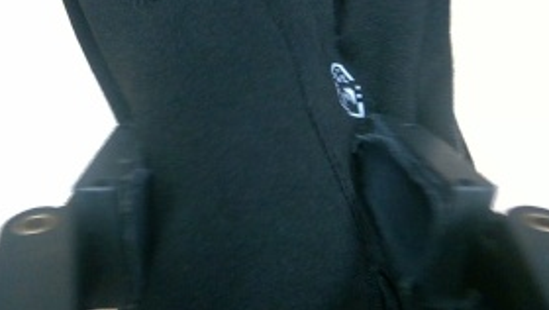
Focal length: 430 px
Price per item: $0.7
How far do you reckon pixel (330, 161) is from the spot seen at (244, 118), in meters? 0.022
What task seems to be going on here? Handling a dark fabric item
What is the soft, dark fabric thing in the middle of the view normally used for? Probably being worn
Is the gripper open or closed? Open
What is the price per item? The price per item is $0.7.
